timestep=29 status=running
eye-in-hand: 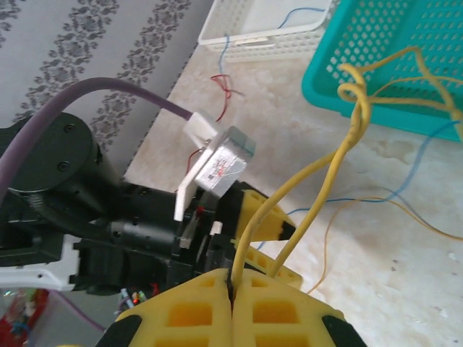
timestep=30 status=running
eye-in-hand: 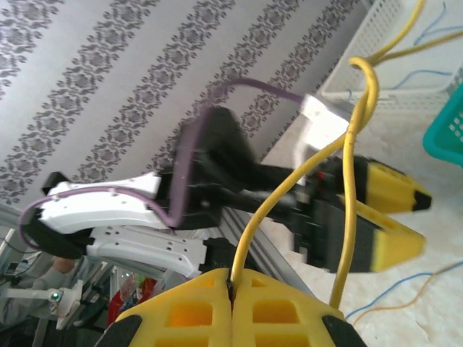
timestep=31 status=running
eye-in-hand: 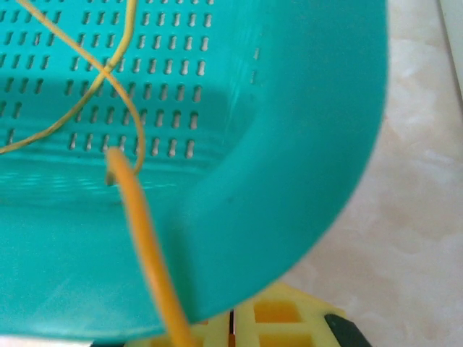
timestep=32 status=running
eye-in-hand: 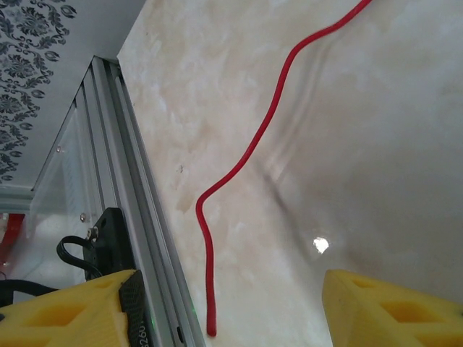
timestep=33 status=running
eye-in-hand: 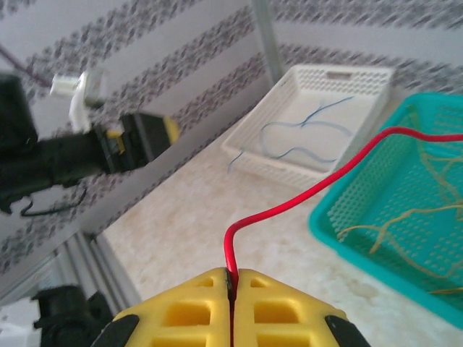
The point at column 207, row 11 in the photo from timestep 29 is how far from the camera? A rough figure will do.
730mm
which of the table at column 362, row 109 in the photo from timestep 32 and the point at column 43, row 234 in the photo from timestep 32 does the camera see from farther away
the point at column 43, row 234 in the photo from timestep 32
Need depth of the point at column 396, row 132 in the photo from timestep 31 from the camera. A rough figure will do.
138mm
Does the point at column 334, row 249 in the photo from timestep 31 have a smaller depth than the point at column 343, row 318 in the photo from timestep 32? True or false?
false
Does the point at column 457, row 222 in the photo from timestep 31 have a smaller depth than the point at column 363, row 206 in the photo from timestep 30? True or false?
true
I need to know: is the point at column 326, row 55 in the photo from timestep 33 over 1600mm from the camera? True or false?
false
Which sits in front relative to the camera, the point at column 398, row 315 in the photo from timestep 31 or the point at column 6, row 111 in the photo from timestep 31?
the point at column 398, row 315 in the photo from timestep 31
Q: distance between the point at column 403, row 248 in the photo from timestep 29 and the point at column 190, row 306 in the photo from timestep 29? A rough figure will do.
307mm
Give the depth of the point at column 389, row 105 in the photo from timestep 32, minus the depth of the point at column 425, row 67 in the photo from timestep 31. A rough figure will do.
-39mm
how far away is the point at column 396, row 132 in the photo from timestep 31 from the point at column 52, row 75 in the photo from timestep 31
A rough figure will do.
185mm
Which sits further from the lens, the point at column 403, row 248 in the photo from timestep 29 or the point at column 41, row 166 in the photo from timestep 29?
the point at column 403, row 248 in the photo from timestep 29
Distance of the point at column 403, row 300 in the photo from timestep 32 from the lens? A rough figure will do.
70mm
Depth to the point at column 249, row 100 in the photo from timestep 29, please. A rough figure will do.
515mm
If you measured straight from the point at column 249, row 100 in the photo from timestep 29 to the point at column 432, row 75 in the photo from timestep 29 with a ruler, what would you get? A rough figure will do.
276mm
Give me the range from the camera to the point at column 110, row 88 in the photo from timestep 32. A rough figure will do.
332mm
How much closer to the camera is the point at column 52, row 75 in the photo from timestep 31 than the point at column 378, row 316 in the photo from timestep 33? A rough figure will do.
234mm
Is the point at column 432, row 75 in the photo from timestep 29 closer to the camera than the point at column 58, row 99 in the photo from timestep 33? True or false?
true
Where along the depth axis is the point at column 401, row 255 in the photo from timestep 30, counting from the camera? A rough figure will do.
197mm
